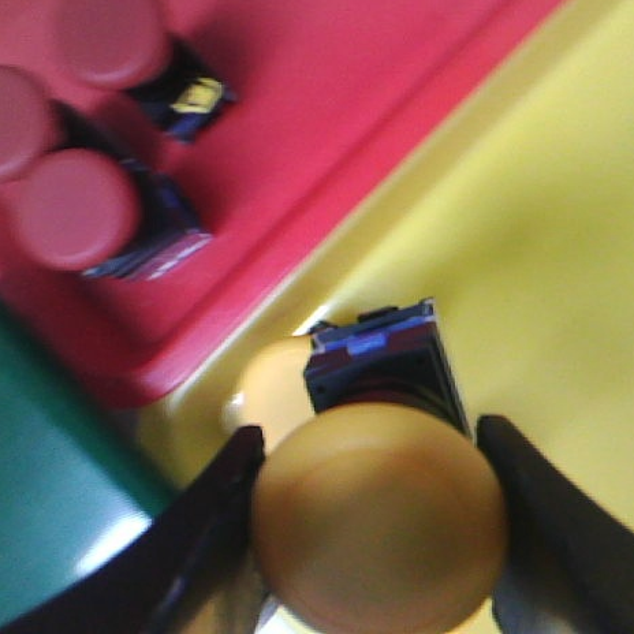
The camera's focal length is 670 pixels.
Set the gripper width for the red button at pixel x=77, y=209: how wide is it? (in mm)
36 millimetres.

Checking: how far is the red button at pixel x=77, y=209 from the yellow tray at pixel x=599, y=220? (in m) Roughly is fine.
0.20 metres.

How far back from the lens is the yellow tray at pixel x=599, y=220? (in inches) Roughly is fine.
11 inches.

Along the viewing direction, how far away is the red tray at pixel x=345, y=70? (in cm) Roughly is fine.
29 centimetres.

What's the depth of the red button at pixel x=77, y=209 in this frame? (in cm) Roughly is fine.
21 centimetres.

